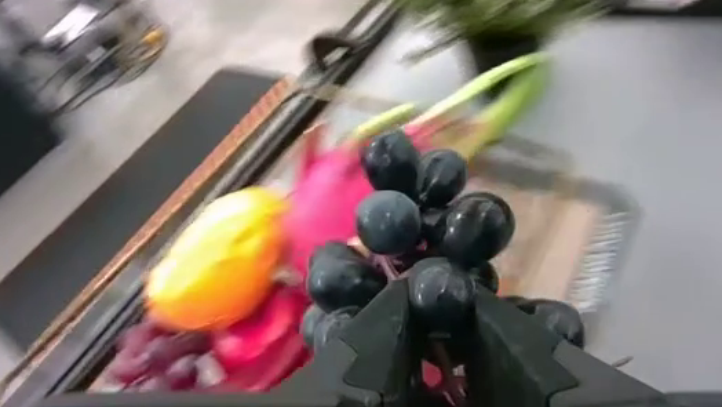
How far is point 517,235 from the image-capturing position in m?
0.352

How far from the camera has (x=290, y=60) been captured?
7.231 feet

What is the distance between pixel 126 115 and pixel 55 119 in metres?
0.456

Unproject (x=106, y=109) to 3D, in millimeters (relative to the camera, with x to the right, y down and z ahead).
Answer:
(-1312, -483, 2430)

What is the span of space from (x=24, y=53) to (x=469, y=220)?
342.0 centimetres

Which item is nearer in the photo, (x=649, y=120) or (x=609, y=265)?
(x=609, y=265)

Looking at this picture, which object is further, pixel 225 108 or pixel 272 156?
pixel 225 108

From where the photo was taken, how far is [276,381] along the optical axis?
267mm

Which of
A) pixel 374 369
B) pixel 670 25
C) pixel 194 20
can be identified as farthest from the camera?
pixel 194 20

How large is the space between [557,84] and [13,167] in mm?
2512

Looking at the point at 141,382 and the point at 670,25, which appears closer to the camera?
the point at 141,382

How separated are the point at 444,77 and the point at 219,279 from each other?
349 mm

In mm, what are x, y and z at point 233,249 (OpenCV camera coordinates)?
(-73, 27, 264)

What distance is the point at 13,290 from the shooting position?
1.799m

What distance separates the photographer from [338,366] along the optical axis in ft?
0.211

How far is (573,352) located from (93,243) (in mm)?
2081

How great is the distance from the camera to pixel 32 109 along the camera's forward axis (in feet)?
7.216

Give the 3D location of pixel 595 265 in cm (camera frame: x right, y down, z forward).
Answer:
(17.5, 4.6, 31.7)

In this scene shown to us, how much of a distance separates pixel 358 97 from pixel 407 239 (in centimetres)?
43.3

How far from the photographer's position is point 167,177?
1.950 m

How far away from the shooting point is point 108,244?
1801 millimetres

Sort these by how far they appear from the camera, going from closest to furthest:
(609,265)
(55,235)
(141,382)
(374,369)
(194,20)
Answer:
(374,369), (141,382), (609,265), (55,235), (194,20)

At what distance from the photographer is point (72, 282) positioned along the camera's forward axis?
1734 mm
